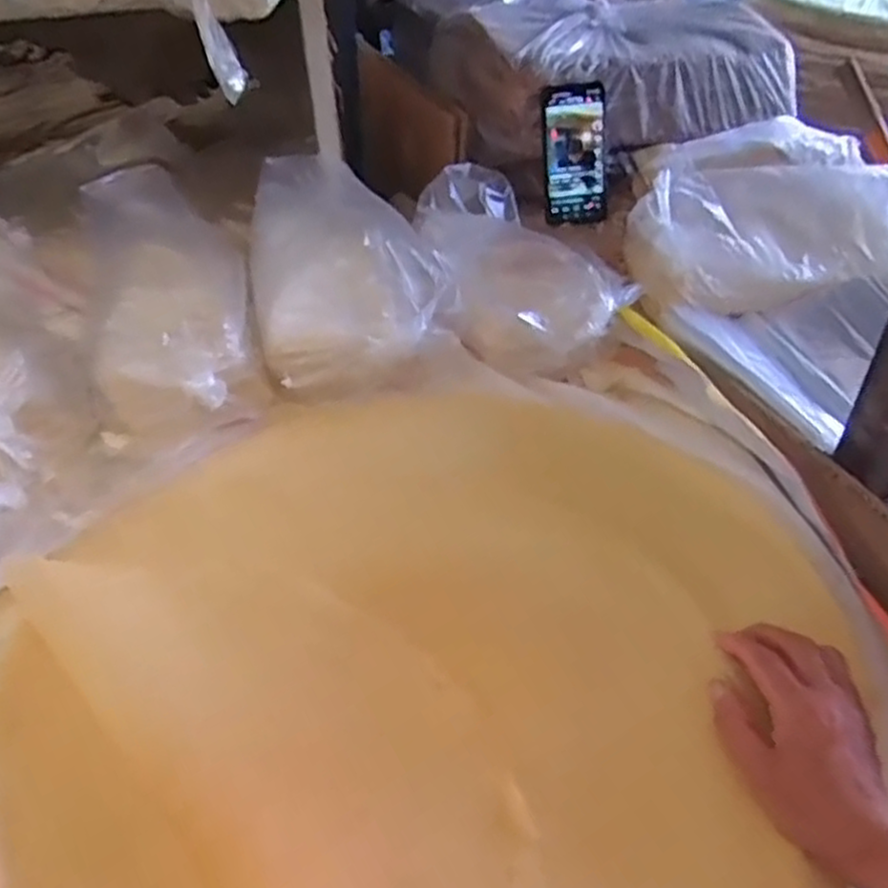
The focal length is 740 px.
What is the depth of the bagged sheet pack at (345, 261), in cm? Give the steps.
Endpoints: (315, 155), (315, 395)
True size ~ 24.7 cm
Size in pixels = 395 - 155 = 240 px
Distance = focal length * true size / size in pixels = 740 * 24.7 / 240 = 76.2 cm
